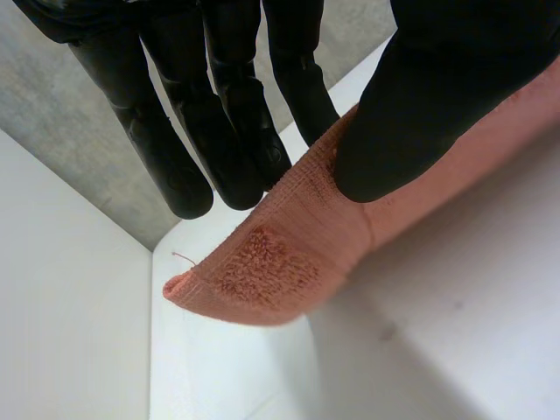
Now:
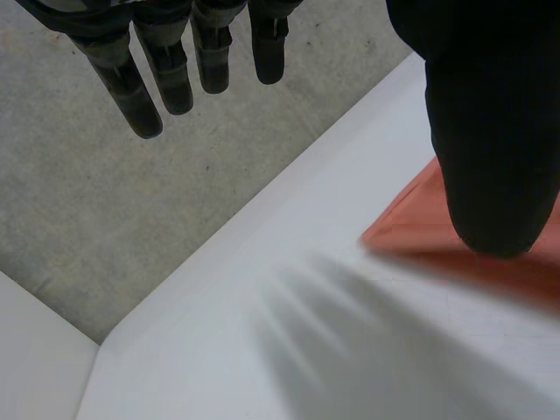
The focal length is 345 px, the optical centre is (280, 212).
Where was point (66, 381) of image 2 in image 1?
[137, 273]
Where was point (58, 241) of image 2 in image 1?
[116, 167]
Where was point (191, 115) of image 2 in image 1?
hidden
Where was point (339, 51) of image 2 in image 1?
[361, 0]
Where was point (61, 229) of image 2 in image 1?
[118, 157]
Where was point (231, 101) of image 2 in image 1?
[261, 47]
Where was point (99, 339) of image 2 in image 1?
[151, 247]
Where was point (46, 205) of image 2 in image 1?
[106, 136]
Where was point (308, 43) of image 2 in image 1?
out of view
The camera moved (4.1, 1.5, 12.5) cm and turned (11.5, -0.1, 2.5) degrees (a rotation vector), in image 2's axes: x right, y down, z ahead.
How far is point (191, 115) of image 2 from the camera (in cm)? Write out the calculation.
Match in image 1: hidden, so can't triangulate
Estimated depth ≈ 61.3 cm
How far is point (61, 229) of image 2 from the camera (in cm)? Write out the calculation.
Match in image 1: (118, 157)
Lens distortion: small
Corrected for the turn = (118, 157) rotated by (-11.5, 0.1, -2.5) degrees = (120, 234)
Parallax in x = 120 - 61 = 59 px
Pixels from centre = 120 - 280 = -160 px
Depth = (focal length × move right - pixels from centre × move ahead) / parallax = (345 × 4.1 - (-160) × 12.5) / 59 = (1414.5 - (-2000)) / 59 = 3414.5 / 59 = 57.9 cm
